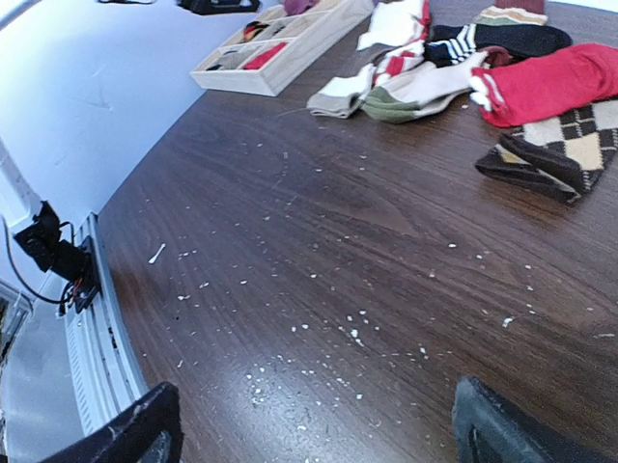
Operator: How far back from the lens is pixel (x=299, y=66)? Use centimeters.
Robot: Around 48 cm.
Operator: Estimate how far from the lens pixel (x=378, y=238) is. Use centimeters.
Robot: Around 25 cm.
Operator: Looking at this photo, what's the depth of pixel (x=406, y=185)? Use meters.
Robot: 0.26 m, roughly.
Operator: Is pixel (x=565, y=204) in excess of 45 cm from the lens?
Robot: No
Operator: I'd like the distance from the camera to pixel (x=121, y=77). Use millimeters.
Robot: Pixel (x=121, y=77) sits about 571 mm away.
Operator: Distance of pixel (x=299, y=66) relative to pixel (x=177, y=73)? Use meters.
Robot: Around 0.35 m, point to point.
